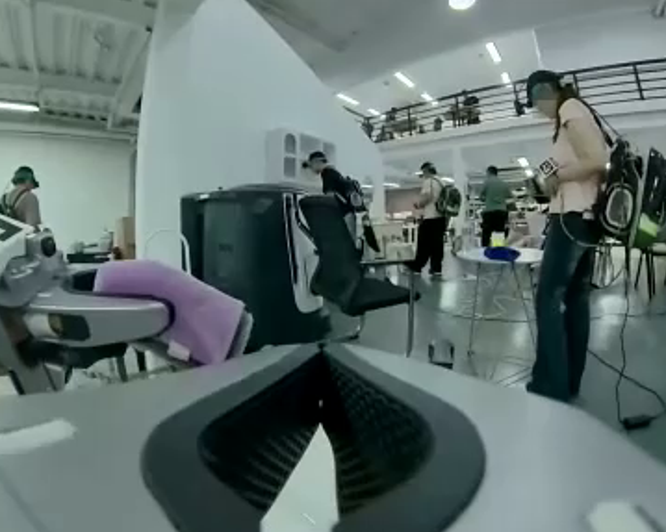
the depth at point 212,130 (meters)? Digits only.
=> 2.28
Give me the range from the camera to point 564,36. Measure in meters. Digits only.
=> 3.24
How far is point 524,356 from me, looking through this camera (meters)? Digits only.
=> 1.59
